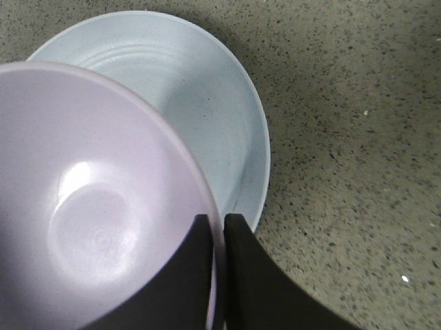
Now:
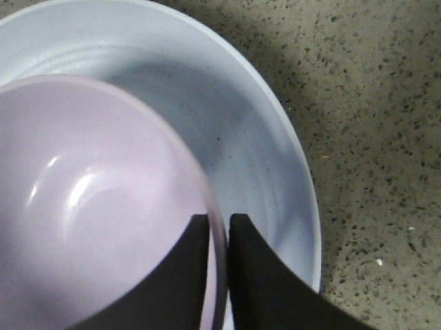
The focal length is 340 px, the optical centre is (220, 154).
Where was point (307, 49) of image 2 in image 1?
[262, 40]
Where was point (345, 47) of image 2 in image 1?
[285, 37]
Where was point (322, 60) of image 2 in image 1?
[272, 46]
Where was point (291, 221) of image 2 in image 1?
[253, 136]
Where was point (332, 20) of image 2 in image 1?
[277, 21]
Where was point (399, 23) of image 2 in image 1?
[317, 21]
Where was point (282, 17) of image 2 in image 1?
[246, 21]
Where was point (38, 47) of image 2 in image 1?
[89, 46]
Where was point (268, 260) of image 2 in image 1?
on the gripper
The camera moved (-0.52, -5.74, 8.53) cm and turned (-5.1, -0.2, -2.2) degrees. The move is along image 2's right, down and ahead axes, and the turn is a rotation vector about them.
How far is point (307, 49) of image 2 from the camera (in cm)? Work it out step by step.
Match in image 1: (262, 40)
Lens distortion: small
Corrected for the turn = (262, 40) rotated by (5.1, 0.2, 2.2) degrees = (270, 7)
Disparity in y = 7 - 49 = -42 px
Pixels from centre = 7 - 154 = -147 px
Depth = (focal length · move down - pixels from centre · move ahead) / disparity = (340 · (-5.74) - (-147) · 8.53) / (-42) = (-1951.6 - (-1253.91)) / (-42) = -697.69 / (-42) = 16.6 cm
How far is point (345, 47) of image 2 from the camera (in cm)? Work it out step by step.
Match in image 1: (285, 37)
Lens distortion: small
Corrected for the turn = (285, 37) rotated by (5.1, 0.2, 2.2) degrees = (294, 5)
Disparity in x = 294 - 345 = -51 px
Pixels from centre = 294 - 220 = 74 px
Depth = (focal length · move right - pixels from centre · move ahead) / disparity = (340 · (-0.52) - 74 · 8.53) / (-51) = (-176.8 - 631.22) / (-51) = -808.02 / (-51) = 15.8 cm
